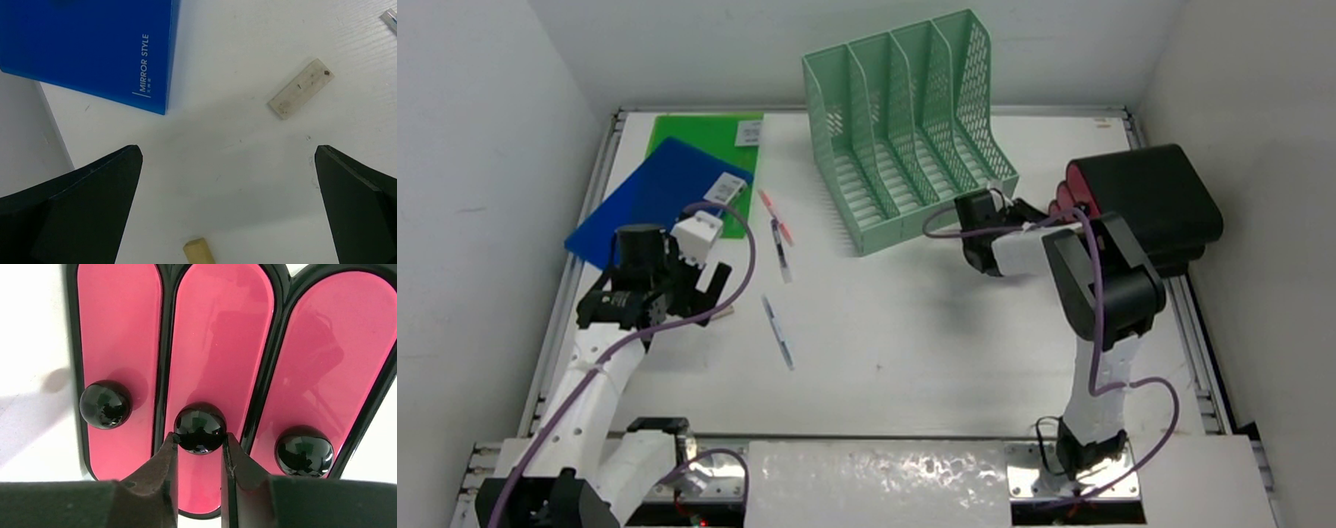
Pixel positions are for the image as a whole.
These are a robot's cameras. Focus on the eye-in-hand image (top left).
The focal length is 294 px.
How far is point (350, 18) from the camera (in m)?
0.225
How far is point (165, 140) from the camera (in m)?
0.292
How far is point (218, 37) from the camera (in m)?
0.258
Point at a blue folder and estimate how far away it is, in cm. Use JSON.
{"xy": [87, 10], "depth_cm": 28.4}
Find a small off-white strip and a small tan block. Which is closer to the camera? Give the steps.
Small off-white strip: pixel (300, 88), depth ≈ 23.5 cm
Small tan block: pixel (198, 256), depth ≈ 29.1 cm
Comparison: 23.5 < 29.1
Closer: small off-white strip
